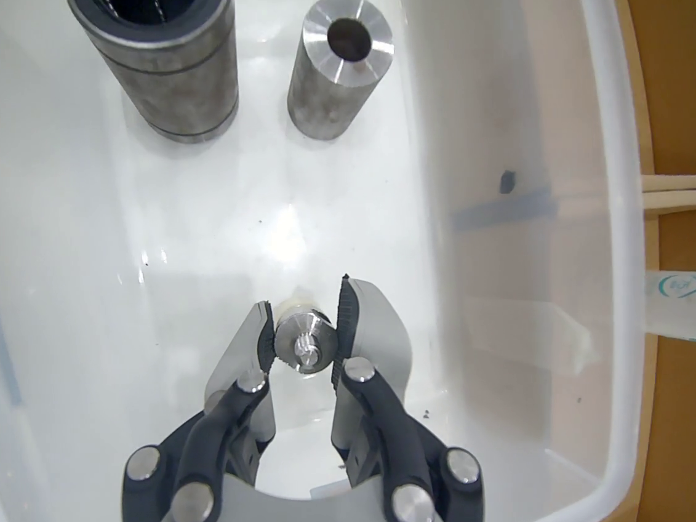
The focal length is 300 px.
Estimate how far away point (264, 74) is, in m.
0.15
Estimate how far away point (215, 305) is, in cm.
16.1
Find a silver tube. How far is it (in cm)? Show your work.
Position in the image: (338, 77)
Endpoints: (295, 58), (382, 77)
Span in pixels = √((382 − 295)² + (77 − 58)²) = 89 px
Real span ≈ 3.6 cm
Distance = focal length × real span ÷ span in pixels = 300 × 3.6 ÷ 89 = 12.1 cm
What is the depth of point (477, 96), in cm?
13.2
